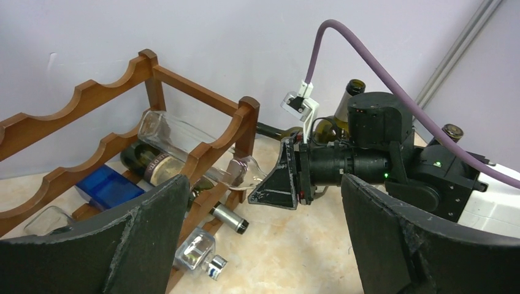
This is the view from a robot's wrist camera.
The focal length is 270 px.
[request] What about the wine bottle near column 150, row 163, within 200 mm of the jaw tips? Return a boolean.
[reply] False
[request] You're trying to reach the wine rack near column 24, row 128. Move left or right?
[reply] Left
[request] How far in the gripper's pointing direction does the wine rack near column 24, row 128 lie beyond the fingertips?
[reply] 14.1 cm
